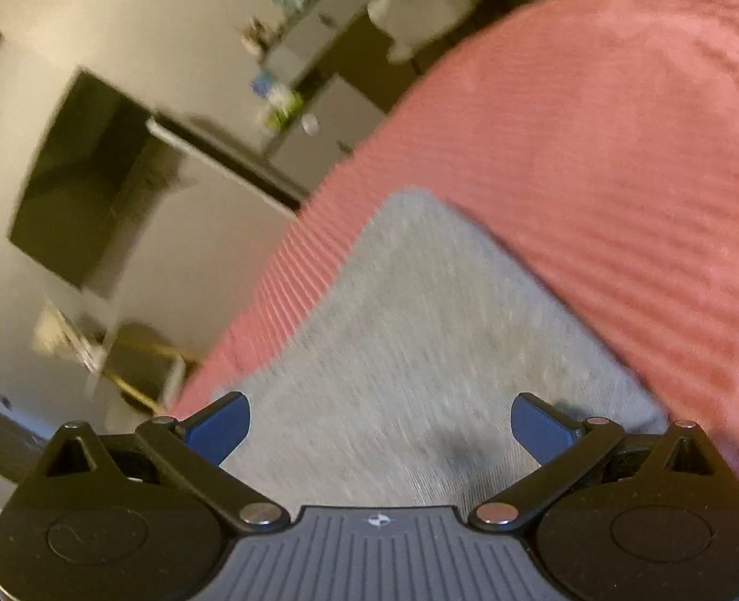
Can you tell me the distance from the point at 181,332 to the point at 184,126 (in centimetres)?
113.6

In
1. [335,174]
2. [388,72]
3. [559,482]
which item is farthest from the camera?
[388,72]

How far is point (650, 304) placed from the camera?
0.146m

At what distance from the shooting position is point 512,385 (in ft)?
0.567

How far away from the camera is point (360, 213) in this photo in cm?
44.6

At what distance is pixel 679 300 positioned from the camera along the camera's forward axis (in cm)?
13.4

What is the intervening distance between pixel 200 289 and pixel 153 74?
1096mm

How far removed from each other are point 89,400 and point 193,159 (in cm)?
166.0

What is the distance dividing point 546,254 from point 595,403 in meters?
0.105

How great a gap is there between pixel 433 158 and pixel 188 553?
396mm

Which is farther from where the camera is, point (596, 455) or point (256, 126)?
point (256, 126)

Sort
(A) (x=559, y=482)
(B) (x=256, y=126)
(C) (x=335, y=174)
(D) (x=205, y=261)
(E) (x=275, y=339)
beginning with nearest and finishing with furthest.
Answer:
(A) (x=559, y=482)
(E) (x=275, y=339)
(C) (x=335, y=174)
(B) (x=256, y=126)
(D) (x=205, y=261)

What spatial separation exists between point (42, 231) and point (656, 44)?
88.72 inches

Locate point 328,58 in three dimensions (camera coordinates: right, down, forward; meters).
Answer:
(-0.147, -0.840, 1.222)

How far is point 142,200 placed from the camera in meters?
1.669

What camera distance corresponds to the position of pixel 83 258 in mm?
1640

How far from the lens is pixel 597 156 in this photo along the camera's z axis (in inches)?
8.41

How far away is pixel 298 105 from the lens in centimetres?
133.5

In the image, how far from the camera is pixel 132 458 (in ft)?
0.244

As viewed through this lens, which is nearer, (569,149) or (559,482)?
(559,482)

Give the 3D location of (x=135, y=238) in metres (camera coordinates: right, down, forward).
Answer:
(-1.161, -0.306, 1.745)

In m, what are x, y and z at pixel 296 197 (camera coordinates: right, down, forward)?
(-0.302, -0.421, 1.606)

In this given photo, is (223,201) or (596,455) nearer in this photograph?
(596,455)
